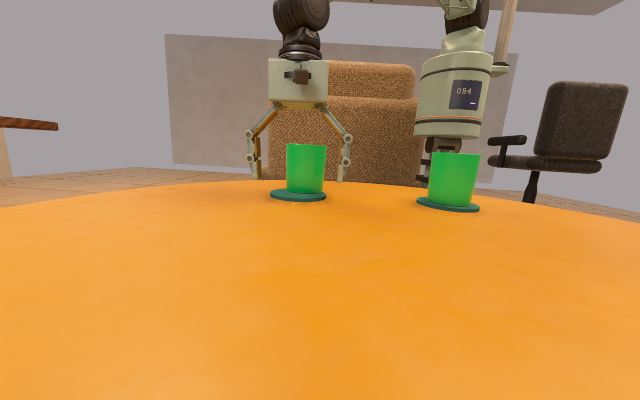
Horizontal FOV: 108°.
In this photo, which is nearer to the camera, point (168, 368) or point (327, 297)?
point (168, 368)

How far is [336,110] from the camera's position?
4.565 ft

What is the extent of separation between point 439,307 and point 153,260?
0.848 feet

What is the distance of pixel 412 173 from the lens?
146.3 centimetres

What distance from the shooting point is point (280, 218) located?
15.30 inches

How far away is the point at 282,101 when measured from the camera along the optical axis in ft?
1.55

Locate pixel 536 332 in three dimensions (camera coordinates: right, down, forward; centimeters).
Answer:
(14.9, 9.1, 16.2)

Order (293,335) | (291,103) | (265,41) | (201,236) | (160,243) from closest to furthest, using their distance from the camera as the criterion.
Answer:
(293,335)
(160,243)
(201,236)
(291,103)
(265,41)

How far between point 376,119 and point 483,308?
1350mm

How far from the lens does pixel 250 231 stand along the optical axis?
321 millimetres

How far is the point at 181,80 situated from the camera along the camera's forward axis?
5701 millimetres

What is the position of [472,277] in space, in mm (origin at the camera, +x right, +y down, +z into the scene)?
(150, 76, 233)

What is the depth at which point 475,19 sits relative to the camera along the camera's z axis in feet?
3.23

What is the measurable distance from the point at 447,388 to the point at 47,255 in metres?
0.34

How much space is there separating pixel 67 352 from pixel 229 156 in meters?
6.42

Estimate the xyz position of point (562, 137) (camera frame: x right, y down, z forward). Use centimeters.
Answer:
(201.5, -51.9, 196.4)

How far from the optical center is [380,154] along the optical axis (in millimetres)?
1437

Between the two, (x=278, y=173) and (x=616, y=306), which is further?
(x=278, y=173)

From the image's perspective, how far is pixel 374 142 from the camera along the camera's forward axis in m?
1.42

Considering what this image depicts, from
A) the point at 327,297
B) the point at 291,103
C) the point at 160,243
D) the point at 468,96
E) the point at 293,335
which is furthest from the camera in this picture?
the point at 468,96

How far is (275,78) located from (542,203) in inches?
176.58

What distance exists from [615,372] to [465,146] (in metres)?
6.82
